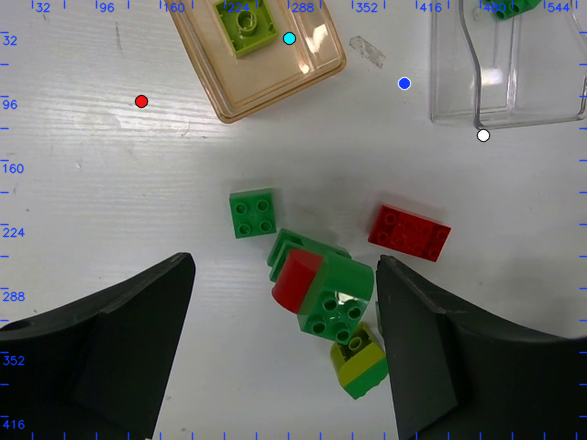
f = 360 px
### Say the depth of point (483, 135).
29.5 cm

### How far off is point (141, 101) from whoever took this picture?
25.5 cm

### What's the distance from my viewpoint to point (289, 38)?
25.6 cm

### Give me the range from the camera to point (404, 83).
27.5 cm

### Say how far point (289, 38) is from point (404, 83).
9.3 cm

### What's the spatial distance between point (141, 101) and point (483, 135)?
26.9 cm

